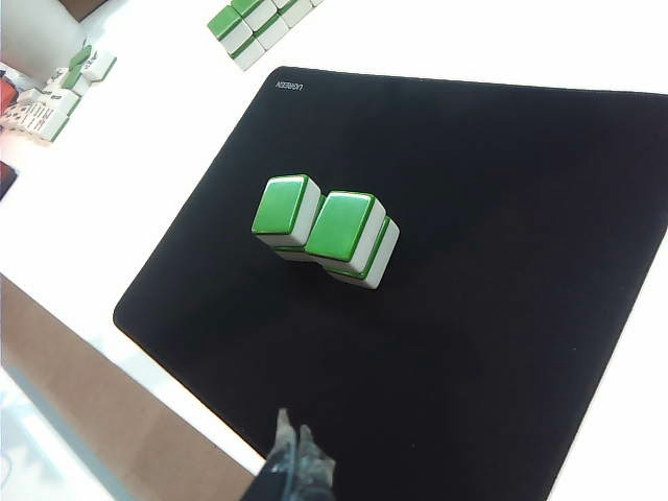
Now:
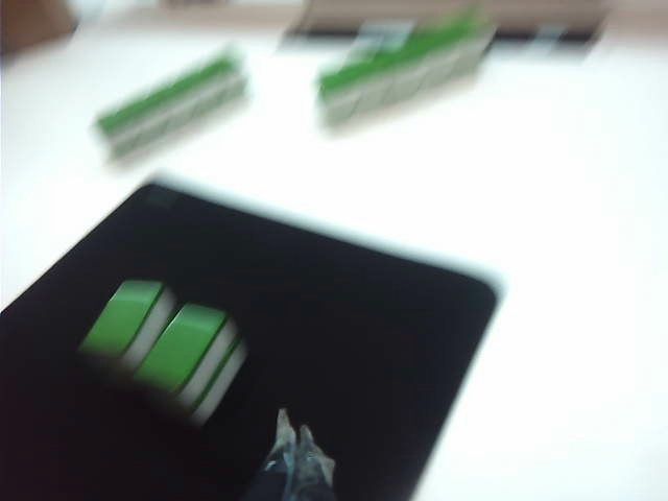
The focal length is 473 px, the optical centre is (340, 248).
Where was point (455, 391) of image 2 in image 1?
[648, 249]
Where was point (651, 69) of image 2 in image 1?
out of view
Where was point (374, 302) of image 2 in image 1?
[535, 160]
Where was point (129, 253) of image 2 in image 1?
[270, 149]
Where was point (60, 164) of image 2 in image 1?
[191, 74]
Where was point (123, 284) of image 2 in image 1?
[270, 182]
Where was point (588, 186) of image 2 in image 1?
out of view
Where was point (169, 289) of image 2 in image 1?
[313, 181]
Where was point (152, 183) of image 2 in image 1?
[277, 74]
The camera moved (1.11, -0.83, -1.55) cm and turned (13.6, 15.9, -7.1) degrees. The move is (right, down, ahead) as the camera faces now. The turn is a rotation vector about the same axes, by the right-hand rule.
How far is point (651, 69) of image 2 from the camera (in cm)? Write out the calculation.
Same point in image 1: out of view, so can't triangulate
Estimated depth ≈ 42.2 cm
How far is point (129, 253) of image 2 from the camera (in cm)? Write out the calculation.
Same point in image 1: (270, 149)
Lens distortion: small
Without the rotation = (270, 149) rotated by (-13.6, -15.9, 7.1) degrees = (137, 243)
Shift in y = 243 − 253 = -10 px
Pixels from centre = 243 − 248 = -5 px
Depth = (focal length × move down − pixels from centre × move ahead) ÷ shift = (473 × (-0.83) − (-5) × (-1.55)) ÷ (-10) = (-392.59 − 7.75) ÷ (-10) = -400.34 ÷ (-10) = 40.0 cm
